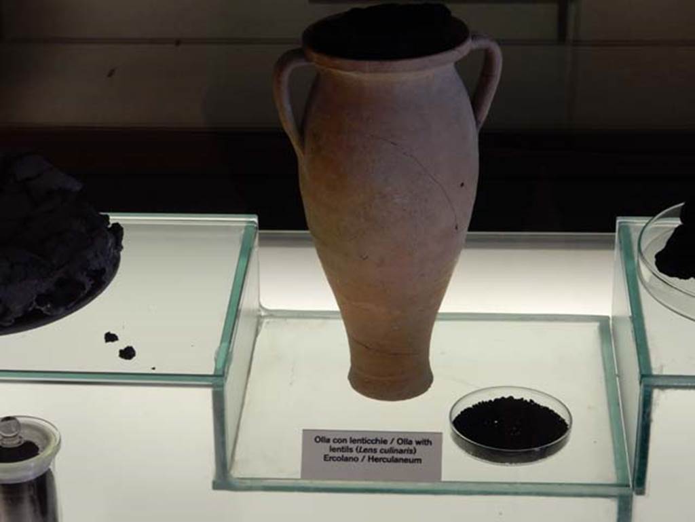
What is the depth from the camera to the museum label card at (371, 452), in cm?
106.3
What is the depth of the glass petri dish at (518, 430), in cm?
109.8
